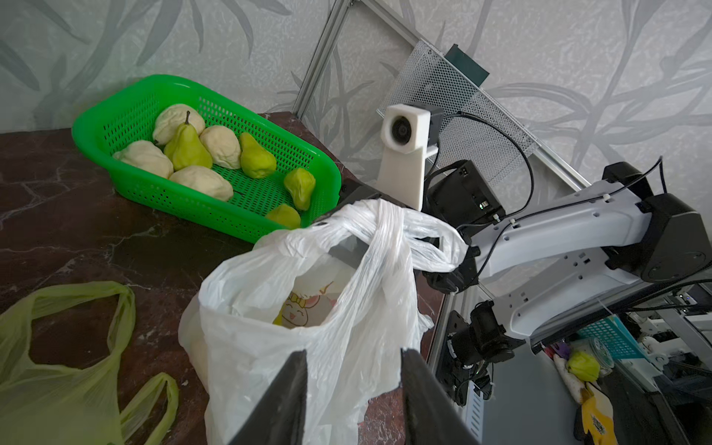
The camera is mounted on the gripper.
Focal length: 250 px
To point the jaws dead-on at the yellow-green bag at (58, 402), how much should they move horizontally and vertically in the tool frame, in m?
left: 0.232 meters, down: 0.119 meters

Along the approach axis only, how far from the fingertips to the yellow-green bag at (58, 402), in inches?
2.0 inches

